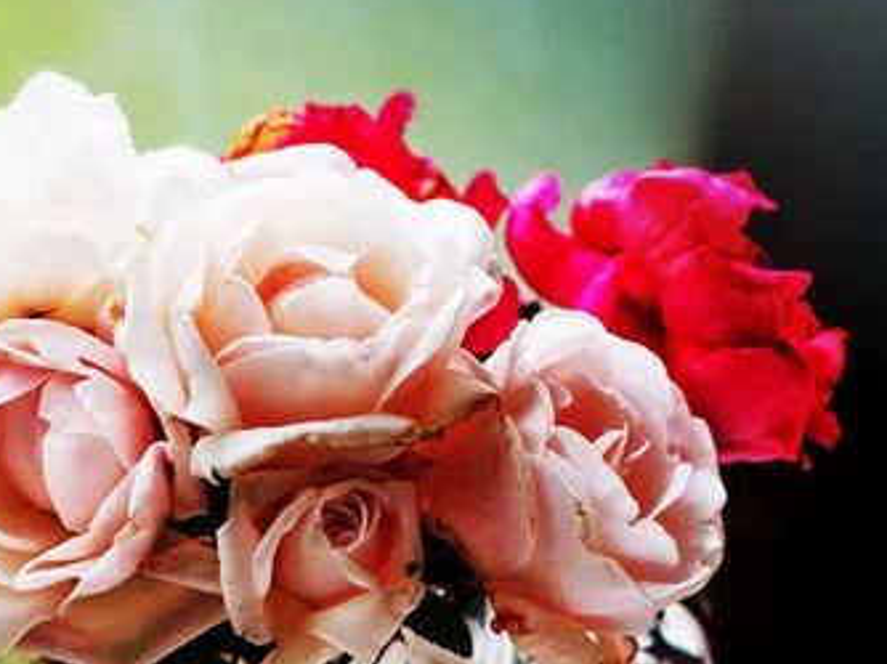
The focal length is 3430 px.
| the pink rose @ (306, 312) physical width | 5.0 cm. |
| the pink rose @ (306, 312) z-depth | 46.6 cm. |
